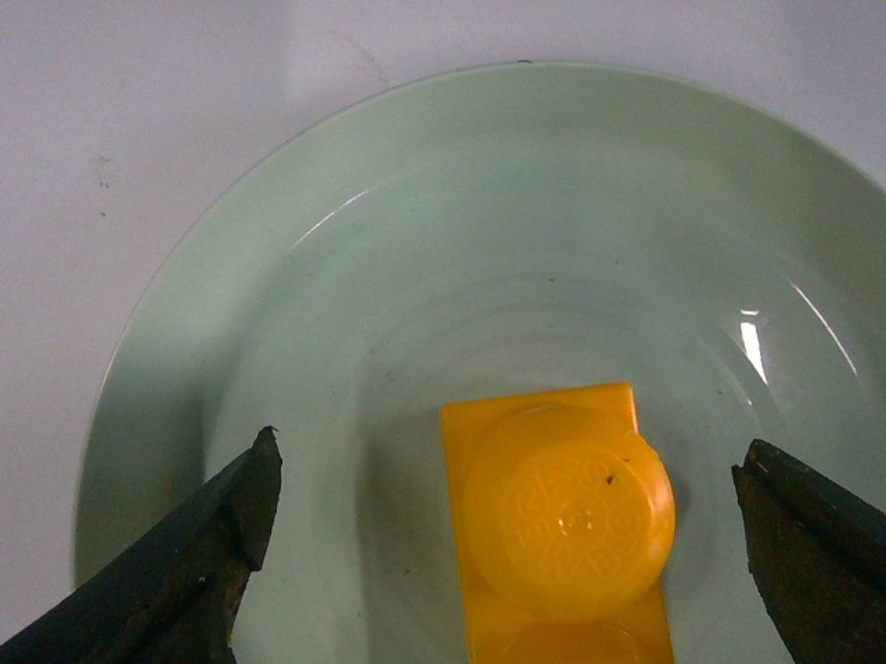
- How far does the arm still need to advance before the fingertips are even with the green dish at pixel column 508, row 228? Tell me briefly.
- Looks like 4.7cm.
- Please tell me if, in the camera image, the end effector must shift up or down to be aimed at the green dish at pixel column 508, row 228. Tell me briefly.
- Go up to aim at the green dish at pixel column 508, row 228.
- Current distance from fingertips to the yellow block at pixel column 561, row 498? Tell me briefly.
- Estimated at 2.5cm.
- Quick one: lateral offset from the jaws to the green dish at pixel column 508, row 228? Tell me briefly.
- Should be 0.4cm right.
